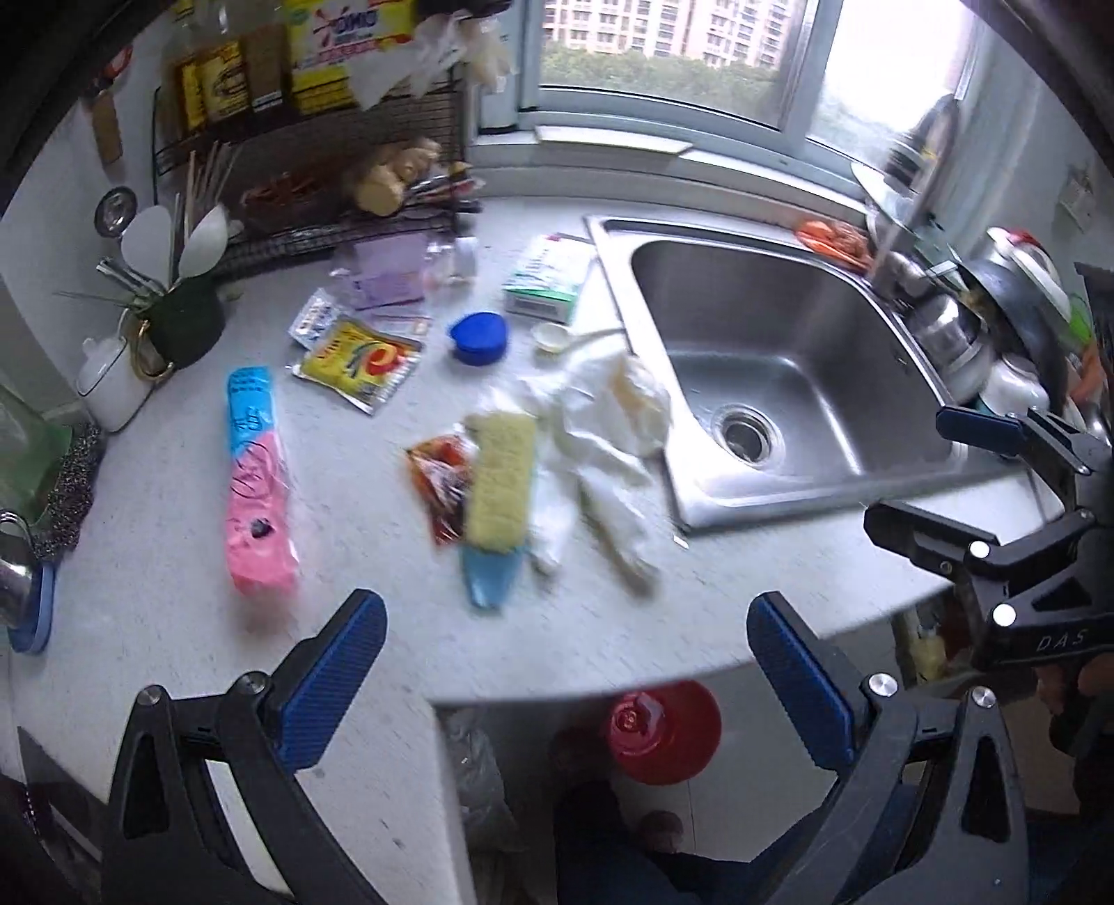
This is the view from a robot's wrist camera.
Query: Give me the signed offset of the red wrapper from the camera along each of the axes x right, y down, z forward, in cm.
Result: (-7.9, 0.8, 25.9)
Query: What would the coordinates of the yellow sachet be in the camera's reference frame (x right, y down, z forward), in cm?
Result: (-16.3, -8.6, 30.9)
